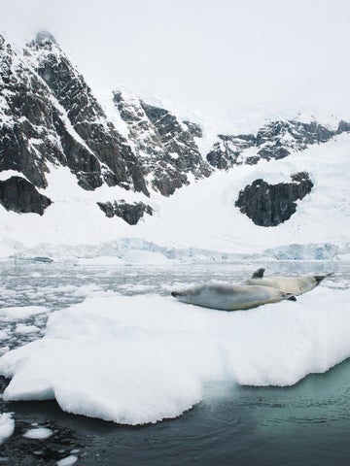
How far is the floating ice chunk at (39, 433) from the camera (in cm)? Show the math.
Edges: (24, 434), (52, 434)
Actual size ≈ 26.0 cm
Size in pixels = 52 - 24 = 28 px
Focal length ≈ 430 px
Distance from the camera = focal length · actual size / size in pixels = 430 · 26.0 / 28 = 399.3 cm
